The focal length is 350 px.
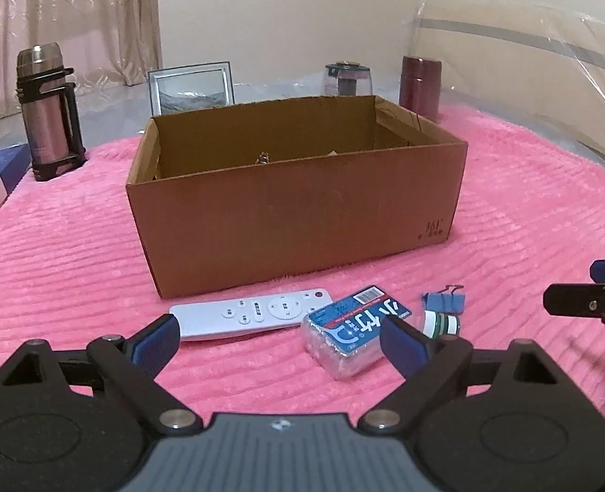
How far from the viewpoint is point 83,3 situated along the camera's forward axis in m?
1.335

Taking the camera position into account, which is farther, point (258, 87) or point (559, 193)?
point (258, 87)

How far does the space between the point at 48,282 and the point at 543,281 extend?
1.904 feet

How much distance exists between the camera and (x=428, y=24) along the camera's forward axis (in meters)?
1.411

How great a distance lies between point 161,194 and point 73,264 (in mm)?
202

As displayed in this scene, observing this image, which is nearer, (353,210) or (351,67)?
(353,210)

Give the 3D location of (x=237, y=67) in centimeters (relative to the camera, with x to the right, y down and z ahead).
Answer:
(-26.2, -73.5, 129.2)

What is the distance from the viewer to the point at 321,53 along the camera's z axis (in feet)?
4.574

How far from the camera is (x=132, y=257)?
1.224 ft

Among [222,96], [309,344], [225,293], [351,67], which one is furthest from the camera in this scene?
[222,96]

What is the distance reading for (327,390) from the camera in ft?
0.799

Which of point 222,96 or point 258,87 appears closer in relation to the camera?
point 222,96

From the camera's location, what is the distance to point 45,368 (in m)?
0.066

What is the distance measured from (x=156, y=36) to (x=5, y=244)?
114.8 centimetres

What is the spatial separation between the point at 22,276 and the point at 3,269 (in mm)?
50

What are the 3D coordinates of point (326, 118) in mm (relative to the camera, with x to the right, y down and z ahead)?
(35, -183, 481)

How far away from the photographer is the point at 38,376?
0.227ft

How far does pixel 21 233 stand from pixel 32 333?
24.1cm

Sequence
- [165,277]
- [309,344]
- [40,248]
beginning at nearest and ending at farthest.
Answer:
[309,344] → [165,277] → [40,248]

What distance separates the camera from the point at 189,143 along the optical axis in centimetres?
44.3

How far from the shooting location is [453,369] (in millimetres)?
78

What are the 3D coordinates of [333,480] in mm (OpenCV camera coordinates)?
(5, 37, 47)

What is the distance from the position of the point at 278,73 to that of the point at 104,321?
4.458 feet
